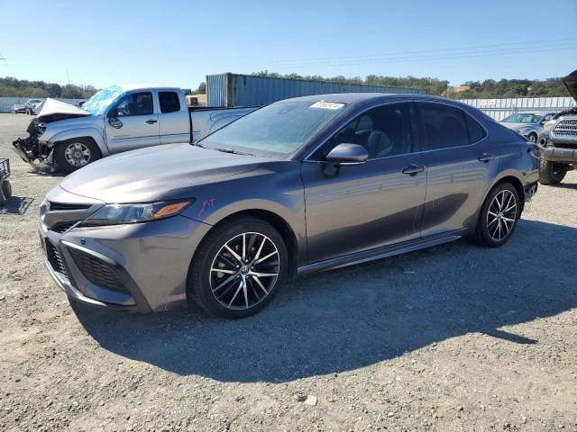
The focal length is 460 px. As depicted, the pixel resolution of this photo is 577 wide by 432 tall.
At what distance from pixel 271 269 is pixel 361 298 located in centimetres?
85

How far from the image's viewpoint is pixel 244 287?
3.35 meters

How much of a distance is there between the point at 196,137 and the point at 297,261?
8232mm

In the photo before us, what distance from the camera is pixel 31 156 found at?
403 inches

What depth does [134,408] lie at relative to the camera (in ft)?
8.12

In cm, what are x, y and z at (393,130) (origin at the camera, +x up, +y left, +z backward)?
(78, -95, -417)

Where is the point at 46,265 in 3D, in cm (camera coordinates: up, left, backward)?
(-36, 179, -341)

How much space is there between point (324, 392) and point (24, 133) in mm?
22657

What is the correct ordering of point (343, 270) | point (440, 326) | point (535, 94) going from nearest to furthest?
point (440, 326) → point (343, 270) → point (535, 94)

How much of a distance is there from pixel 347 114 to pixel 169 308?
2096 mm

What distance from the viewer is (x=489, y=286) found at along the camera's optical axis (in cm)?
414

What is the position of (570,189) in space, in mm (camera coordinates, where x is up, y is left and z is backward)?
(543, -5752, -9414)

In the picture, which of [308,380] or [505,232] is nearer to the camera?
[308,380]

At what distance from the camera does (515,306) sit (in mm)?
3771

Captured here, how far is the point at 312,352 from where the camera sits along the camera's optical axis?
9.93 feet

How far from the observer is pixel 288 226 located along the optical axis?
3.49m

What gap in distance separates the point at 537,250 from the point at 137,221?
4350 mm

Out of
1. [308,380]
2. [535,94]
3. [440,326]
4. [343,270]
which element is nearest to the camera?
[308,380]

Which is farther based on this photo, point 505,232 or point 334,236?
point 505,232

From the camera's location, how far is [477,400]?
260 cm

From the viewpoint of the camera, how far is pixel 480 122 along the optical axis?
4.88 m

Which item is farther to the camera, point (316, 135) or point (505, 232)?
point (505, 232)

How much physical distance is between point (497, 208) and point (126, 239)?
154 inches
